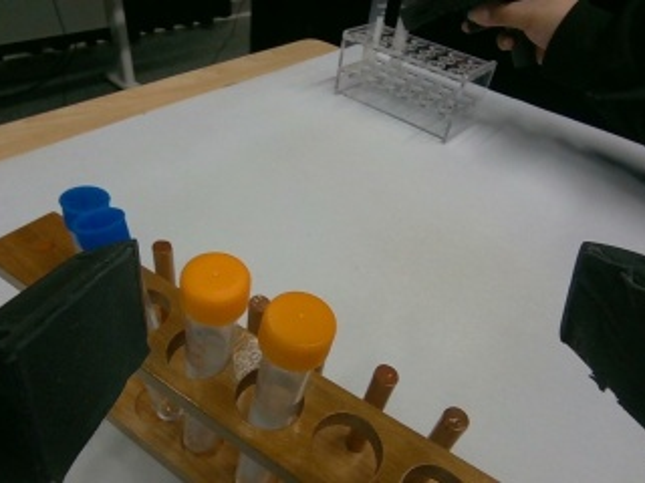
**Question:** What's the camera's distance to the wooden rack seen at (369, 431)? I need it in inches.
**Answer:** 5.7

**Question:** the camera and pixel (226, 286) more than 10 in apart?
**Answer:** No.

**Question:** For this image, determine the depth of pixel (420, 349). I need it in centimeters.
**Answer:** 27.3

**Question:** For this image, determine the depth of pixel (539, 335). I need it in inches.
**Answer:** 11.6

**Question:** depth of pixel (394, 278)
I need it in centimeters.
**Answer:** 31.6

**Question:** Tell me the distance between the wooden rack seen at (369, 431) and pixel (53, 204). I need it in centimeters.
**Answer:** 30.2

